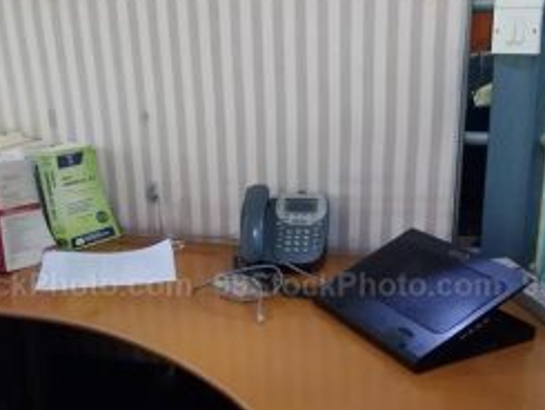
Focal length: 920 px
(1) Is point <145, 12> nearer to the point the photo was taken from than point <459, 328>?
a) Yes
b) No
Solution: b
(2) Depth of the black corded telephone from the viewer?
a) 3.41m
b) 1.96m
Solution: b
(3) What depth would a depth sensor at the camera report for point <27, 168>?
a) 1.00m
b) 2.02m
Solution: b
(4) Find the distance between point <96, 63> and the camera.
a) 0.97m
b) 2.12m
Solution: b
